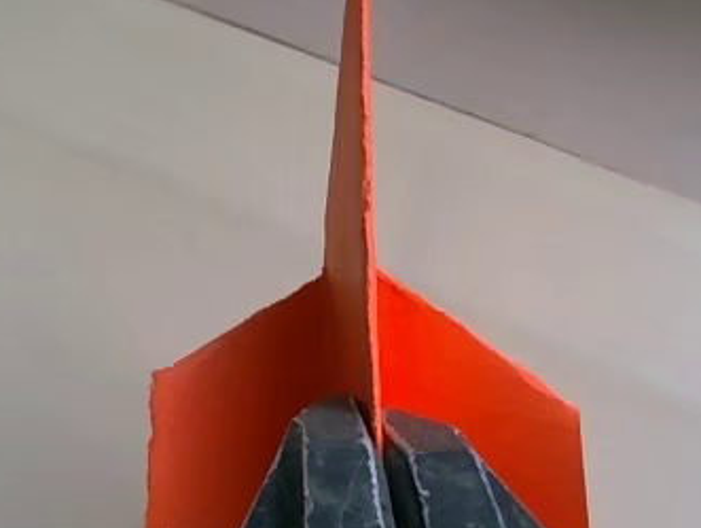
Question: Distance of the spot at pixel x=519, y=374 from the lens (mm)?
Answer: 127

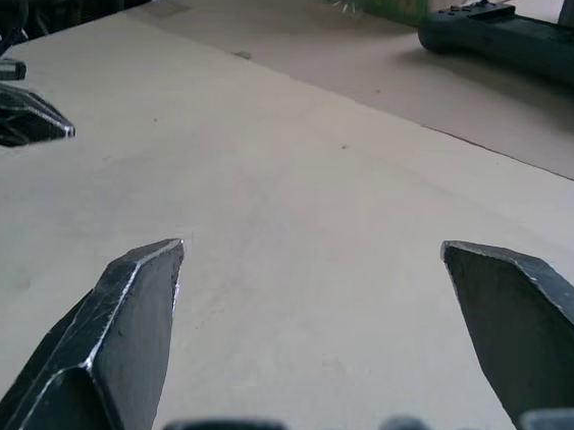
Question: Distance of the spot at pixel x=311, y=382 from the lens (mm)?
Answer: 168

